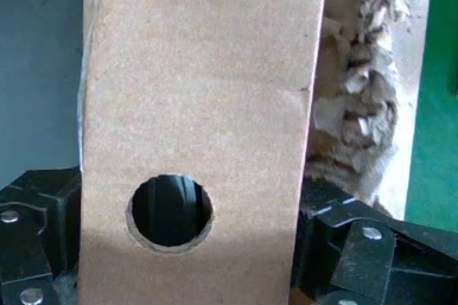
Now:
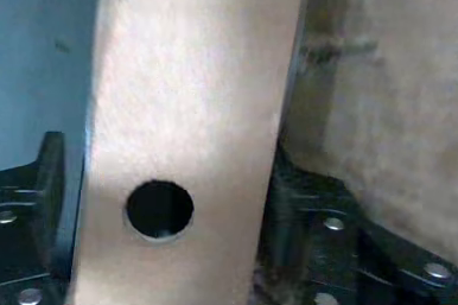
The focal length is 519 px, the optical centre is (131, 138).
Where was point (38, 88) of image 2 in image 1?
[65, 84]
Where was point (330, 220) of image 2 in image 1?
on the gripper
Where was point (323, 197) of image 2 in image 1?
on the gripper
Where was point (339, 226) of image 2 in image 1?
on the gripper
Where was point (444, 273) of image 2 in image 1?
on the gripper
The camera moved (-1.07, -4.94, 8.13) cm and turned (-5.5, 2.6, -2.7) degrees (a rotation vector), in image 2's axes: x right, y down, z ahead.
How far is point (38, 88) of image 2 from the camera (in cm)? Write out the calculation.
In image 1: (65, 84)
Lens distortion: small
Without the rotation = (65, 84) rotated by (5.5, -2.6, 2.7) degrees = (44, 29)
Disparity in y = 29 - 88 = -59 px
Pixels from centre = 29 - 138 = -109 px
Depth = (focal length · move down - pixels from centre · move ahead) / disparity = (519 · (-4.94) - (-109) · 8.13) / (-59) = (-2563.86 - (-886.17)) / (-59) = -1677.69 / (-59) = 28.4 cm
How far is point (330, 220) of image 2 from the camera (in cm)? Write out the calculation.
In image 1: it moves with the camera, so can't triangulate
Estimated depth ≈ 11.7 cm
